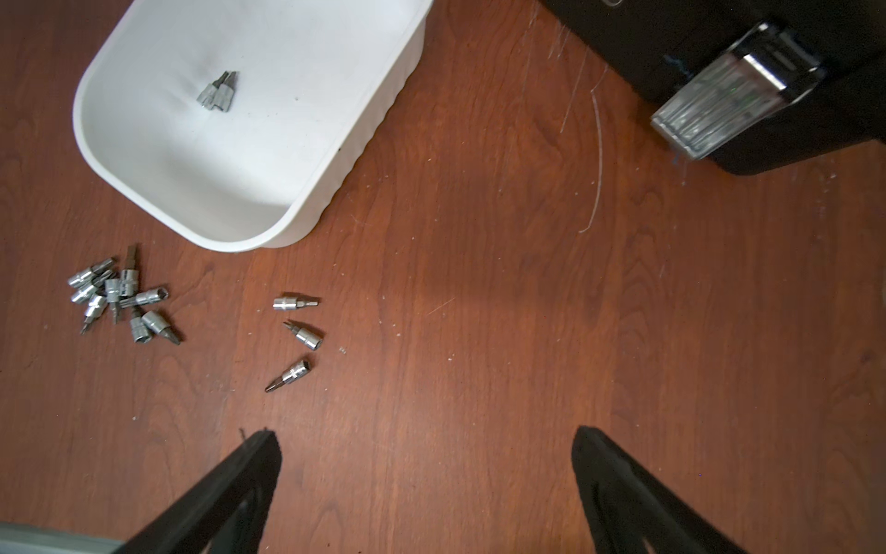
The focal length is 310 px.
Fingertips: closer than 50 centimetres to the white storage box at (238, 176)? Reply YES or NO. YES.
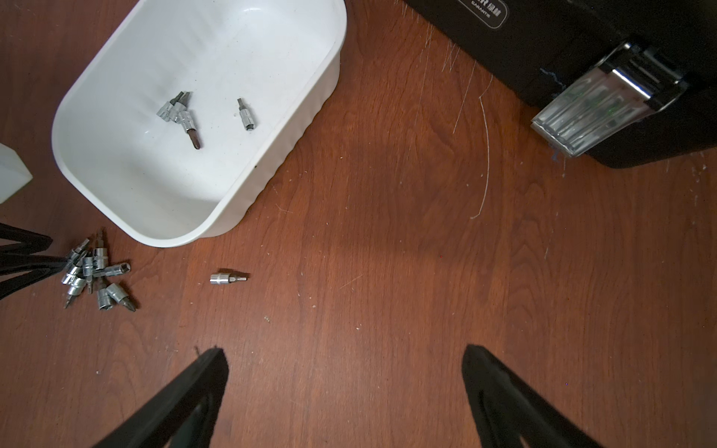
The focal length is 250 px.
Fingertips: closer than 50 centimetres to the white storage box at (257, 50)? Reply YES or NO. YES.
